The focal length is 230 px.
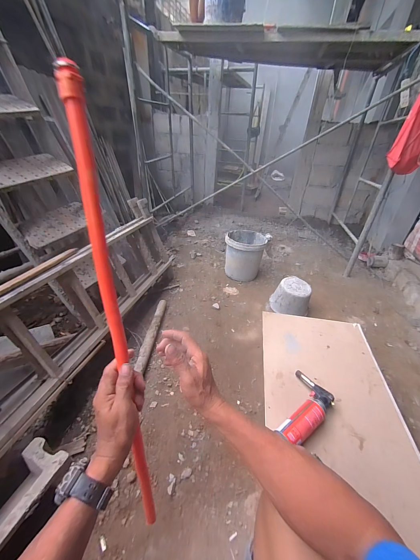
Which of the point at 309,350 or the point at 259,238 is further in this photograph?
the point at 259,238

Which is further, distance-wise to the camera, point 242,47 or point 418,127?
point 242,47

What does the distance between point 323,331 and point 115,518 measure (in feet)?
3.221

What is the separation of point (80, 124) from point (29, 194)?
130.4 cm

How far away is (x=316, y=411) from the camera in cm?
68.5

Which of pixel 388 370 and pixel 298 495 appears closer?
pixel 298 495

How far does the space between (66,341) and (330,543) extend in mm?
1142

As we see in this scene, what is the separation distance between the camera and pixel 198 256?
2066mm

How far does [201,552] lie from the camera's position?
2.086 feet

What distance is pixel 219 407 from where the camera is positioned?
1.223 feet

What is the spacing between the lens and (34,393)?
2.699 ft

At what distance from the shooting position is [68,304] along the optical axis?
49.76 inches

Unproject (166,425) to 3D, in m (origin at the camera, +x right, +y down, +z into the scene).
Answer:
(-0.170, 0.573, 0.916)

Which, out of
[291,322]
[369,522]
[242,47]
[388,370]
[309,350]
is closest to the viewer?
[369,522]

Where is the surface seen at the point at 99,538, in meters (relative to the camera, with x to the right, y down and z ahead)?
(-0.313, 0.735, 0.660)

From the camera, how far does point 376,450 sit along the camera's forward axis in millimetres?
669

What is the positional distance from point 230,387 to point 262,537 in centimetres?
68.7

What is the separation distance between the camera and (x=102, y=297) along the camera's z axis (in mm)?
342

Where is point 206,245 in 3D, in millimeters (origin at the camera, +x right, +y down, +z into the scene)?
(-29, -339, 2277)

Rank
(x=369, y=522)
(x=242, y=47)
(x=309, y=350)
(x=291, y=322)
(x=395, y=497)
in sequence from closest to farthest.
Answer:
1. (x=369, y=522)
2. (x=395, y=497)
3. (x=309, y=350)
4. (x=291, y=322)
5. (x=242, y=47)

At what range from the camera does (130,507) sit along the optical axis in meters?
0.712

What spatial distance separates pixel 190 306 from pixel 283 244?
53.49 inches

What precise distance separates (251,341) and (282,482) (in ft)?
3.169
